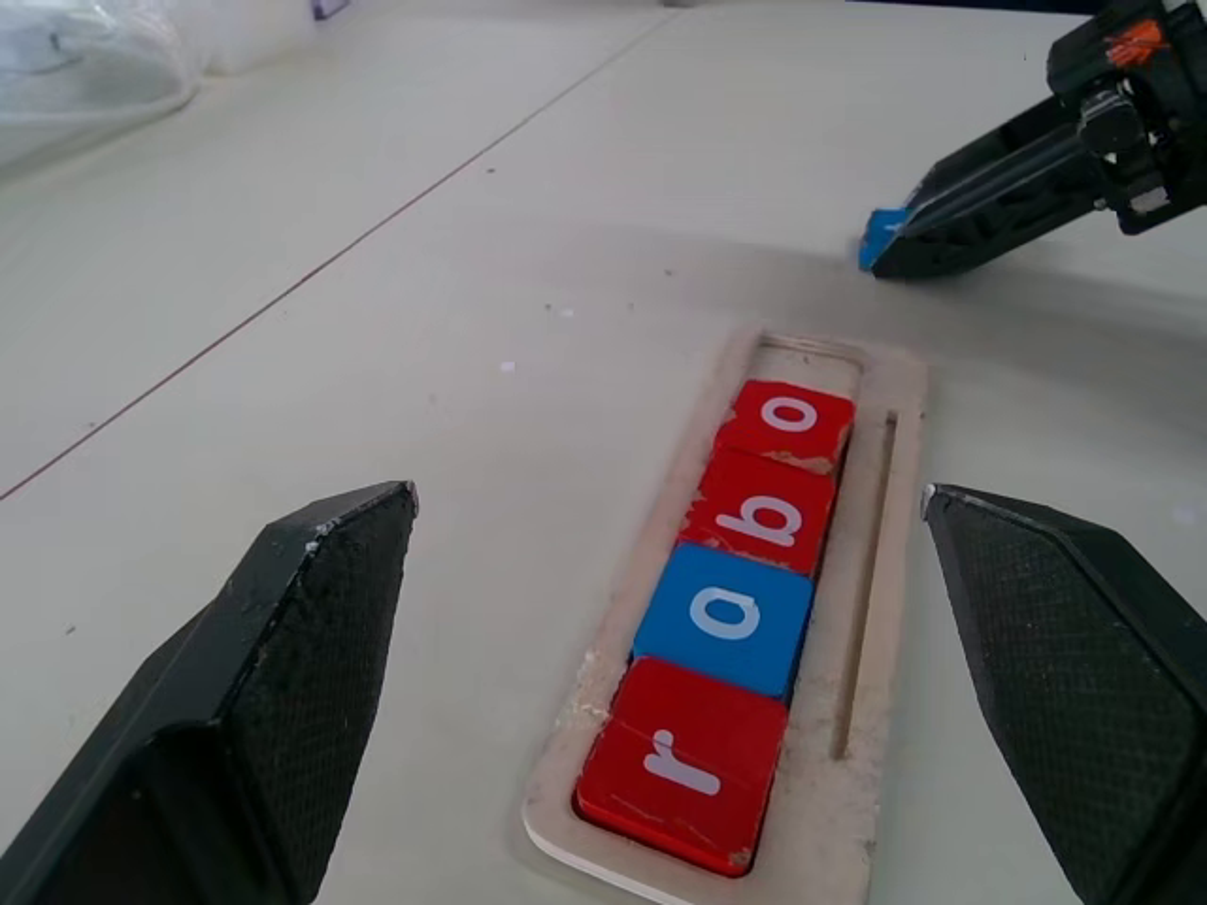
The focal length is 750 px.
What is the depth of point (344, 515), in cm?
8.0
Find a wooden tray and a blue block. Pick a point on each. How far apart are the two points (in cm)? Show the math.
Wooden tray: at (819, 830), depth: about 13.4 cm
Blue block: at (727, 617), depth: about 15.9 cm
Gap in the image plane: about 3.6 cm
Depth gap = 15.9 - 13.4 = 2.5 cm
Distance = sqrt(gap in the image plane^2 + depth gap^2) = sqrt(3.6^2 + 2.5^2) = 4.4 cm
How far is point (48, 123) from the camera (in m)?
0.385
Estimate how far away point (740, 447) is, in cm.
19.9
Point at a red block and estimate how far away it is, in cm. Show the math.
Location: (676, 777)
Opposite edges: (600, 735), (769, 794)
Apparent size = sqrt((769 - 600)^2 + (794 - 735)^2) = 179 px
True size: about 3.2 cm
Distance = focal length * true size / apparent size = 750 * 3.2 / 179 = 13.4 cm
